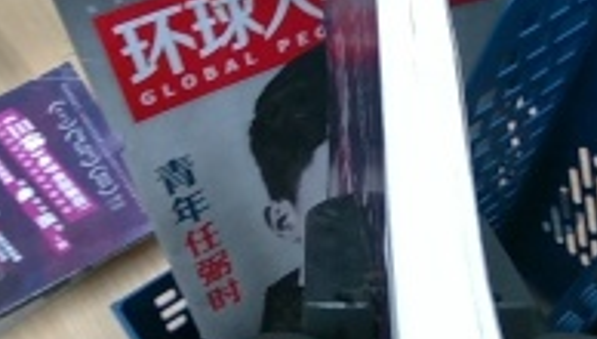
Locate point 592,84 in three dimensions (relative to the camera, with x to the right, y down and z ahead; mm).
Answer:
(150, -43, 336)

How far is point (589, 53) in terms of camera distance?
32.6 cm

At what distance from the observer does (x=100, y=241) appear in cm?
47.3

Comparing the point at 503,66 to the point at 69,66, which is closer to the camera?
the point at 503,66

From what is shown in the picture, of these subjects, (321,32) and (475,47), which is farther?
(475,47)

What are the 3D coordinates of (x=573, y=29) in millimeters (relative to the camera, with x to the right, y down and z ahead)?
(123, -63, 296)

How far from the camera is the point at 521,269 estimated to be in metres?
0.47

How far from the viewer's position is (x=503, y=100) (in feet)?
0.99

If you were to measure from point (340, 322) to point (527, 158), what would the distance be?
32.2 centimetres

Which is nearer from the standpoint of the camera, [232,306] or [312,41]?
[312,41]

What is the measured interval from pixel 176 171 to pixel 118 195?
0.644 feet

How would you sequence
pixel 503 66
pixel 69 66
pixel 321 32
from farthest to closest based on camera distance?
pixel 69 66 > pixel 321 32 > pixel 503 66

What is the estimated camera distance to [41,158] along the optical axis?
0.52 meters

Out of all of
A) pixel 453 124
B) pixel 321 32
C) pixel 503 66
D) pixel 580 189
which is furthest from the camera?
pixel 580 189

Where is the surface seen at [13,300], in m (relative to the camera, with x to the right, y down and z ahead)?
(-0.188, 0.087, 0.447)

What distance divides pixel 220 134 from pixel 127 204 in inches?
7.80

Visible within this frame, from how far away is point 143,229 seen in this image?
1.566 feet

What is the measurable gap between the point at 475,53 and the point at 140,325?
0.24 metres

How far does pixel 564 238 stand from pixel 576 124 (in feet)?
0.30

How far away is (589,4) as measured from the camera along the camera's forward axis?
28.8 cm

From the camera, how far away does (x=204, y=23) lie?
29.2 centimetres

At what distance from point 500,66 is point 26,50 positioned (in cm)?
49.0

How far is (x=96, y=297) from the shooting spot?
1.555ft
